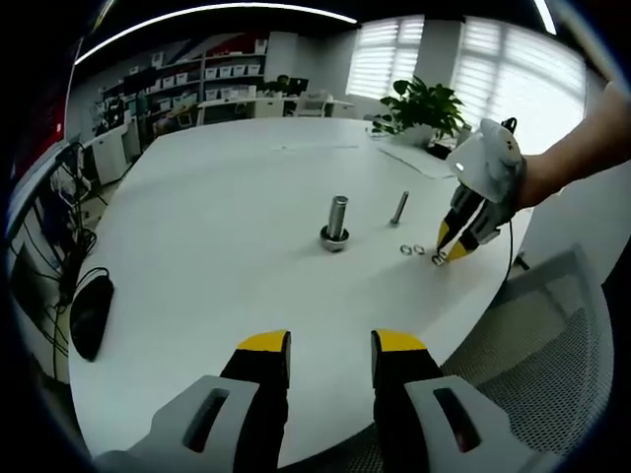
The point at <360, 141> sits 28.4 inches from the camera.
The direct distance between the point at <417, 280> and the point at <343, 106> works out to 124.9 inches.
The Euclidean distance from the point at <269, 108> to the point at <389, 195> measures 105.5 inches.
